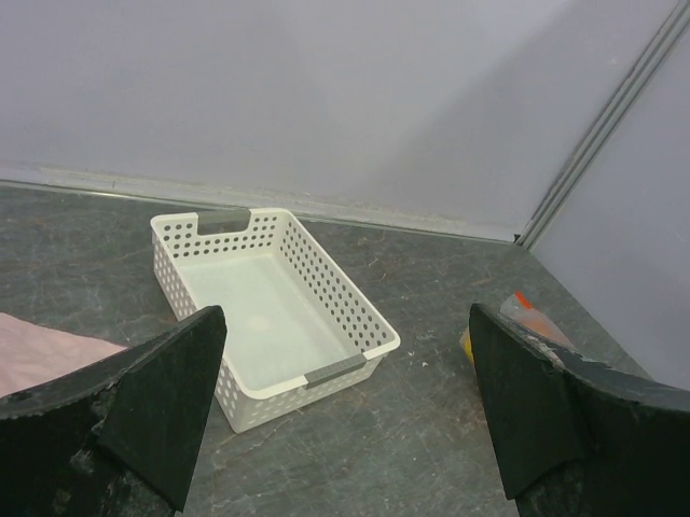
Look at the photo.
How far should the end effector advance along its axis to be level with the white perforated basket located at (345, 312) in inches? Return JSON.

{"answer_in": 9.0}

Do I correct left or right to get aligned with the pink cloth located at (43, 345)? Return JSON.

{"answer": "left"}

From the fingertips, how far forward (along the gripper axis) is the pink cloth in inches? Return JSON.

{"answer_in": 5.0}

